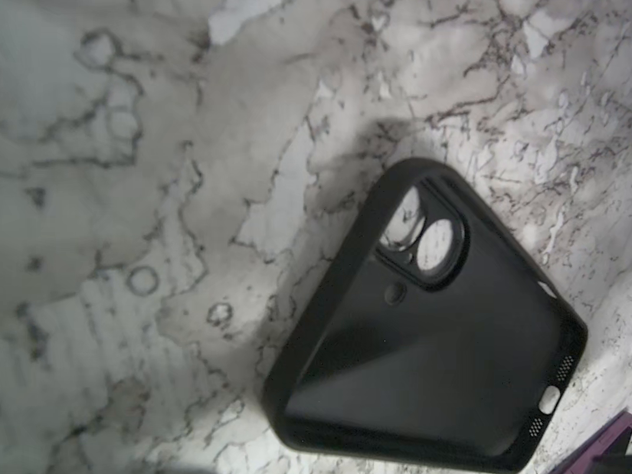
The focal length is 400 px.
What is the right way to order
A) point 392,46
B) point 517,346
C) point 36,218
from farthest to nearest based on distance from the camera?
point 517,346 → point 392,46 → point 36,218

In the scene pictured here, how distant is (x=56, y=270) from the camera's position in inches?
2.79

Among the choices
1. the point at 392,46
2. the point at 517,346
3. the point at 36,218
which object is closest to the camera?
the point at 36,218

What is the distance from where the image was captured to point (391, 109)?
0.10 m

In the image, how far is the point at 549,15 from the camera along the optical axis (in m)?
0.12

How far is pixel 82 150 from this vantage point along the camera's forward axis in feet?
0.23

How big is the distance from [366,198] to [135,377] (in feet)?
0.20

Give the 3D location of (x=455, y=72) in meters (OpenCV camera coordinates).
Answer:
(0.037, -0.039, 0.102)

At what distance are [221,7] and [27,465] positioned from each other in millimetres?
81

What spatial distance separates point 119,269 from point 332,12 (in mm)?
61

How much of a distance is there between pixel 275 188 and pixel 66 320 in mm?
43

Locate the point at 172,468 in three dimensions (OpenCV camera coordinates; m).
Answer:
(-0.031, 0.048, 0.088)

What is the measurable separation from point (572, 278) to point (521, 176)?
69 mm

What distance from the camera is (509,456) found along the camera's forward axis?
0.17 metres

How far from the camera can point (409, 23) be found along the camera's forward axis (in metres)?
0.09

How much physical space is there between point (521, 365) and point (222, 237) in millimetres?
135

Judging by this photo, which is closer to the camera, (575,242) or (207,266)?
(207,266)

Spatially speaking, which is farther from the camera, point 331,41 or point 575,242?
point 575,242

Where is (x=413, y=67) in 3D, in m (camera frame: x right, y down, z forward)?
(0.024, -0.037, 0.096)

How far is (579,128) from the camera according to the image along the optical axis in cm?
13.7

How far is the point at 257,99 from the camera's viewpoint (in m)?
0.08

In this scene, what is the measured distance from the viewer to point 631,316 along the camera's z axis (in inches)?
8.46

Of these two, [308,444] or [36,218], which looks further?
[308,444]
